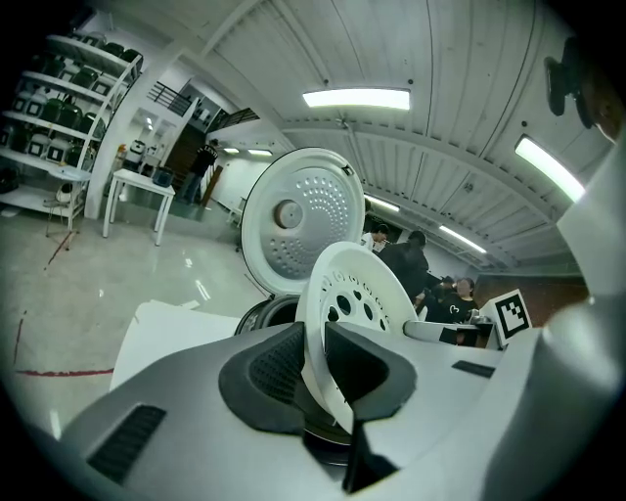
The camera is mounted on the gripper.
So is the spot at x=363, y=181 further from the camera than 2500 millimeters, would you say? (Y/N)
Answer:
Y.
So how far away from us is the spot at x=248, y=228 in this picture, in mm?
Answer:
172 millimeters.
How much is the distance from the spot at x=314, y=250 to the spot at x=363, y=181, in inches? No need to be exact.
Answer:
152 inches.
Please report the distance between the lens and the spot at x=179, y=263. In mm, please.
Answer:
1489 millimeters.
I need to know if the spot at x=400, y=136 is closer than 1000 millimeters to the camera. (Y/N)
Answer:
N.
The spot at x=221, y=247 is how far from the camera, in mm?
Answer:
2580 millimeters.
